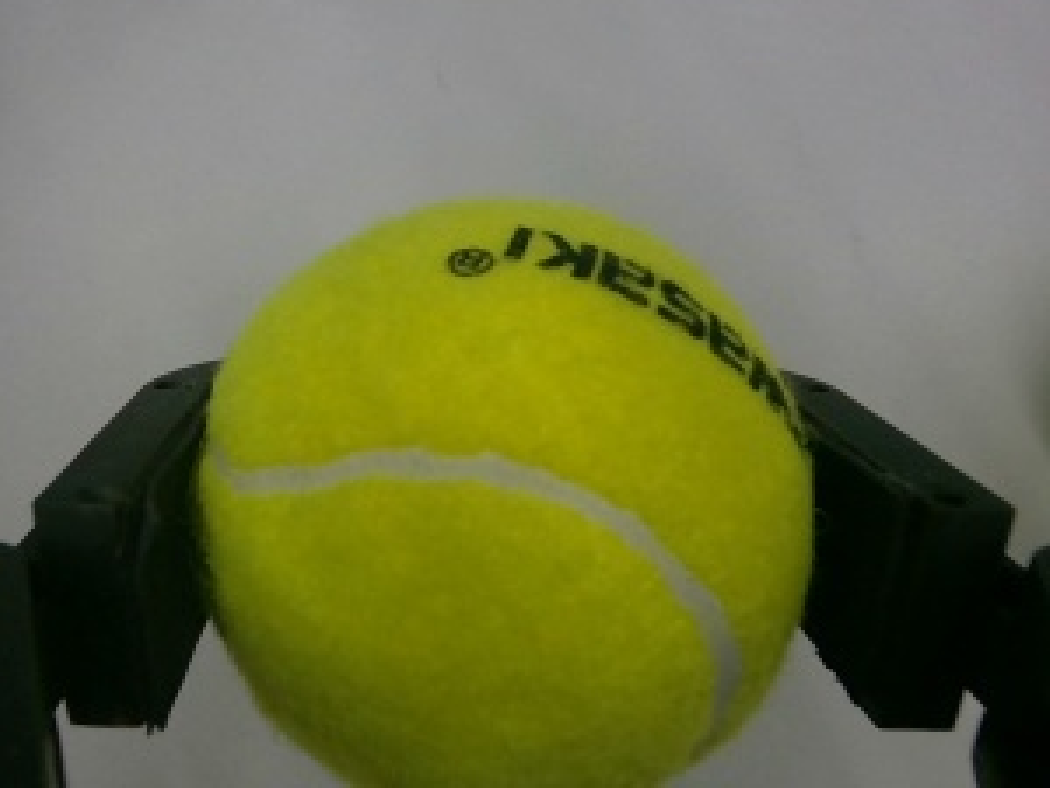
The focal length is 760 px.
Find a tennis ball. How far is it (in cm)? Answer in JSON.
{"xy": [505, 467], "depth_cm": 6.0}
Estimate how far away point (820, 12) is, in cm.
16.6
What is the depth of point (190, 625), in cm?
8.0
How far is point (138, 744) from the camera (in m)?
0.131
